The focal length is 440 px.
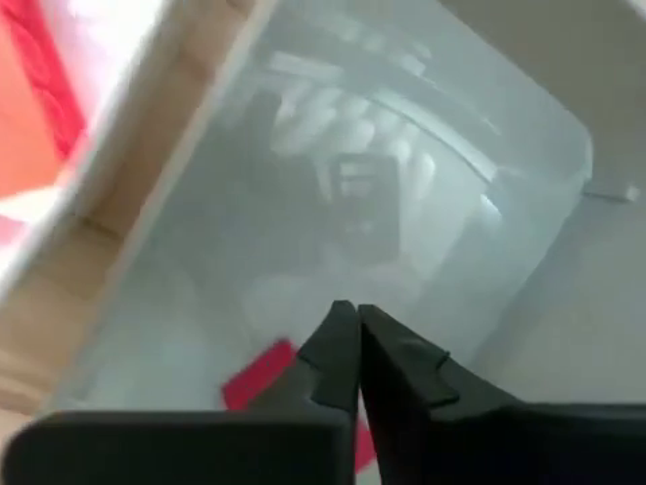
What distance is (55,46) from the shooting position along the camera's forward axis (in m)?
0.125

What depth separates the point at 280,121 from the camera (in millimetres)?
142

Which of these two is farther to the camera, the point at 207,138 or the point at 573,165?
the point at 573,165

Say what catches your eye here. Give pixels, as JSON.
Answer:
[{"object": "red block", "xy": [265, 375]}]

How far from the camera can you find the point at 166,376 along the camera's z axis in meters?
0.155

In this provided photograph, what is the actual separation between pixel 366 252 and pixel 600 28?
0.353 ft

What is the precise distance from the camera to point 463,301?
0.168 metres

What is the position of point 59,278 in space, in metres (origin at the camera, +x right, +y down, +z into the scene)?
(-0.085, 0.012, 0.141)

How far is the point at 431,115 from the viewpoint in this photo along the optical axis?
0.151 meters

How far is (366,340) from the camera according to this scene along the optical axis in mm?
88

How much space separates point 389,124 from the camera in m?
0.149

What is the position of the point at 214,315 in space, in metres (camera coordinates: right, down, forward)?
(-0.038, 0.026, 0.154)

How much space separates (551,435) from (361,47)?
132 millimetres

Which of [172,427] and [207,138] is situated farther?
[207,138]

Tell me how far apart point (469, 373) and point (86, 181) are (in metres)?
0.126

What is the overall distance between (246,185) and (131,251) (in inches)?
1.73

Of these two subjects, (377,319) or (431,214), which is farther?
(431,214)

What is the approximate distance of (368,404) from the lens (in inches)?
3.62
